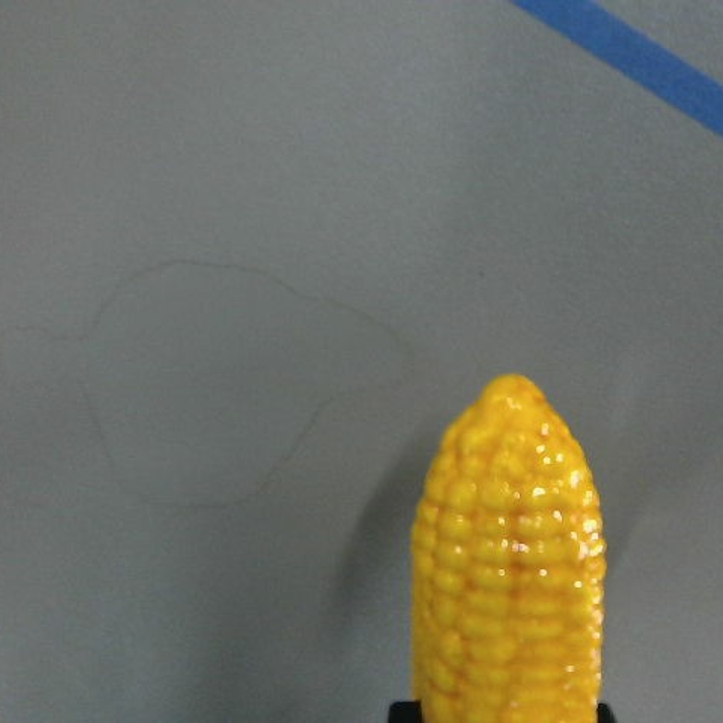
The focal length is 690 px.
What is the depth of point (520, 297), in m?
0.18
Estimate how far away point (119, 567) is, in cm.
19.2
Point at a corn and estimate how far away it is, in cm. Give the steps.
Pixel: (506, 533)
Edge pixels: (413, 549), (604, 549)
Size in the image = 604 - 413 = 191 px
True size: about 3.9 cm
Distance = focal length * true size / size in the image = 690 * 3.9 / 191 = 14.1 cm
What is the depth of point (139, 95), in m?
0.17
